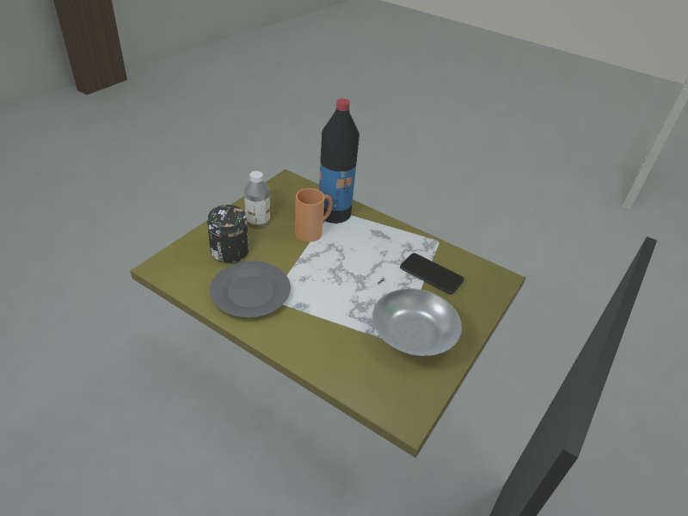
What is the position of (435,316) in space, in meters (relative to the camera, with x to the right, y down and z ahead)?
(0.195, 0.125, 1.150)

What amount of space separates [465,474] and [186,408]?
98.5cm

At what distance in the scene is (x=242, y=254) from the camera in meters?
1.240

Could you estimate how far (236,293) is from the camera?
116.4cm

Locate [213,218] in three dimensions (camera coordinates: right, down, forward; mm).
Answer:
(-286, -88, 1186)

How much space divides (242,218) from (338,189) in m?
0.255

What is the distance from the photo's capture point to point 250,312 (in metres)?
1.116

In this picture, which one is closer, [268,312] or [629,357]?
[268,312]

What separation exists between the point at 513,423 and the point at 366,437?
54.4 centimetres

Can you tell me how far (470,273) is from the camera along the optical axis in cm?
127.8

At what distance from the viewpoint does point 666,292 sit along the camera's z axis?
255.9cm

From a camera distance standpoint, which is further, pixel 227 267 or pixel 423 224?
pixel 423 224

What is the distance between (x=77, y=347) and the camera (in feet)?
6.779

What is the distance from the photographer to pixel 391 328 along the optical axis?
1.122 meters

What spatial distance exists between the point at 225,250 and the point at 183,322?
1100 millimetres

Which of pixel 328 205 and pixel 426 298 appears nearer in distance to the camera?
pixel 426 298

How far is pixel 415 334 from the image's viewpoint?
111.7 centimetres
